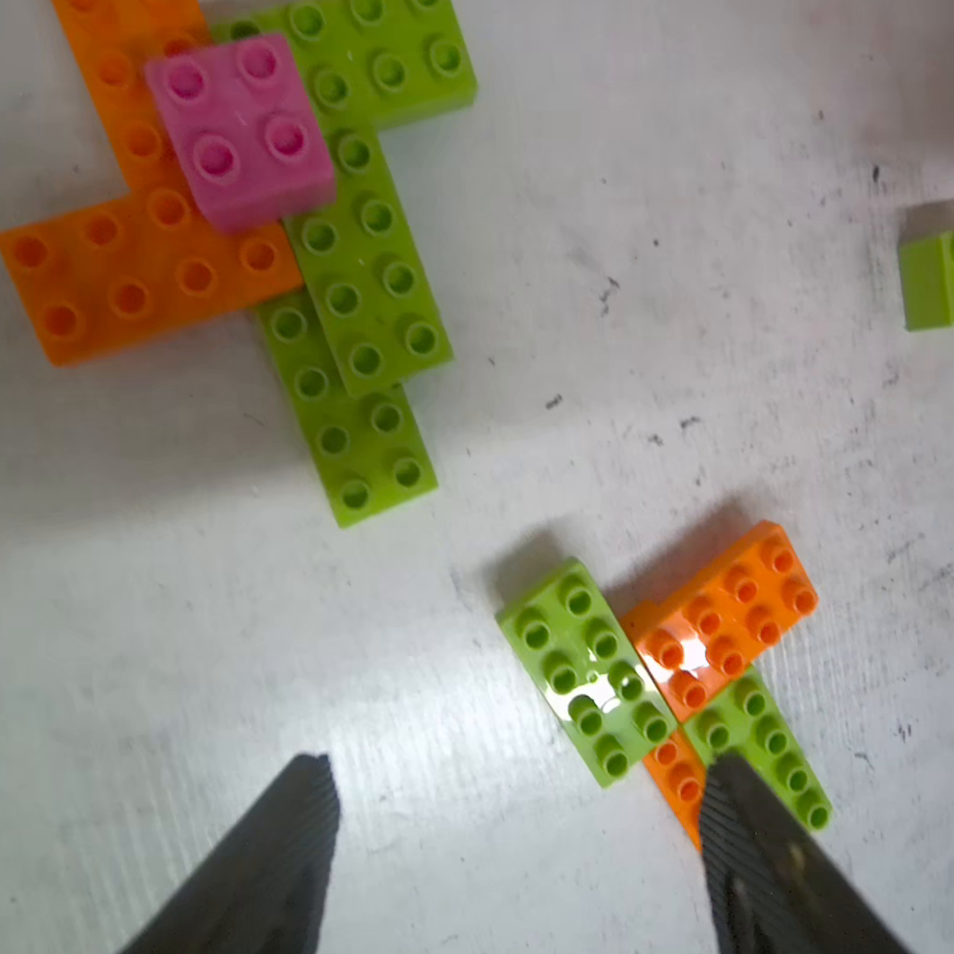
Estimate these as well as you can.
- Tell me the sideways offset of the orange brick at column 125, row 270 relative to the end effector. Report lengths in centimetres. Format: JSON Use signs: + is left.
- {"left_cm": 9.7}
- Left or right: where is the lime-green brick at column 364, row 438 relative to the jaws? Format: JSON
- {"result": "left"}
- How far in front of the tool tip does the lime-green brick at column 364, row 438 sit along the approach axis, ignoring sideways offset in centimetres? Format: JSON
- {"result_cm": 9.3}
